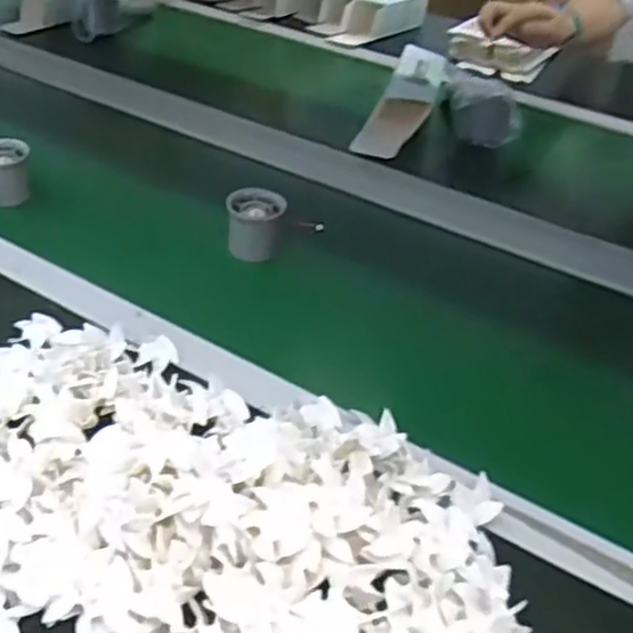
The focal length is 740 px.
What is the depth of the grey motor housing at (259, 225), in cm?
72.3
